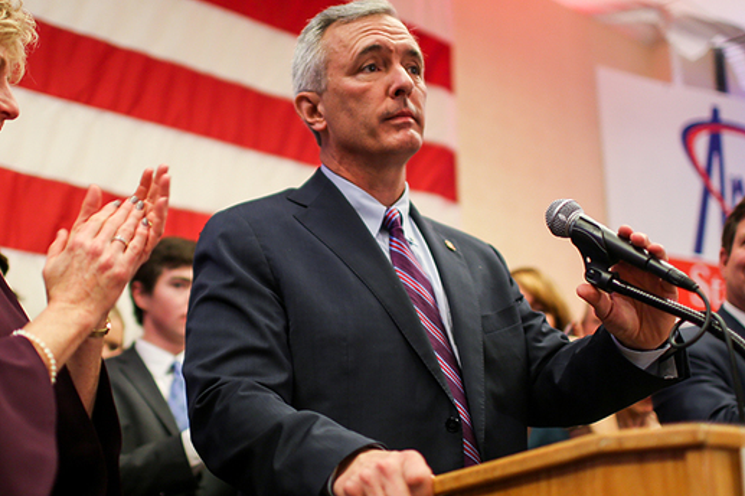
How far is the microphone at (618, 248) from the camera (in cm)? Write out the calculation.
Edges: (554, 200), (692, 291)
Real size parallel to the image plane ≈ 24.3 cm
Size in the image = sqrt((692 - 554)^2 + (291 - 200)^2) = 165 px
Focal length ≈ 940 px
Depth = focal length * real size / size in the image = 940 * 24.3 / 165 = 138.4 cm
